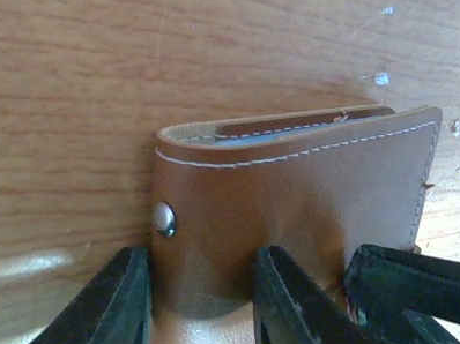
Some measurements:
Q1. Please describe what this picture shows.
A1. A brown leather wallet with pale stitching stands on a wood-grain surface, with black gripper fingers at the bottom of the view.

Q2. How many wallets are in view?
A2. There is one wallet.

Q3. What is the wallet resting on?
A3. A wood-grain surface.

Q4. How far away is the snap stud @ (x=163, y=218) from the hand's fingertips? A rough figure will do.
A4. 19 mm

